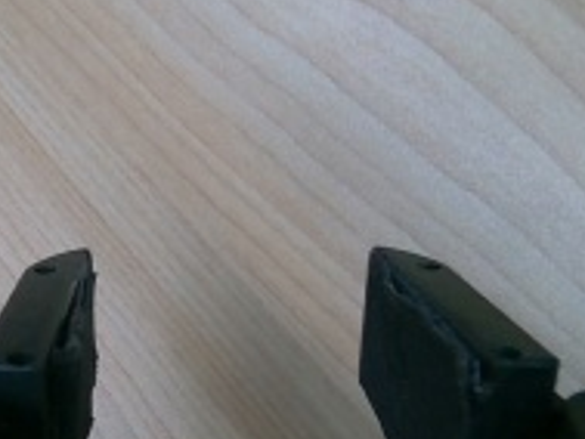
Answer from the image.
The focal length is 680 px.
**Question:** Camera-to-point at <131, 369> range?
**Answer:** 0.139 m

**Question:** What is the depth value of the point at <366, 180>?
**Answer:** 0.149 m

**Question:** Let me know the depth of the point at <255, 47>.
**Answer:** 0.153 m

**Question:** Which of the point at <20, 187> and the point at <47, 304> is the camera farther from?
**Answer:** the point at <20, 187>

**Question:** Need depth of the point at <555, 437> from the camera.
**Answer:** 0.072 m

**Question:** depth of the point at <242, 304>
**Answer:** 0.143 m

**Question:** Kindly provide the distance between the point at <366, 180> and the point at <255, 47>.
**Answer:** 0.039 m

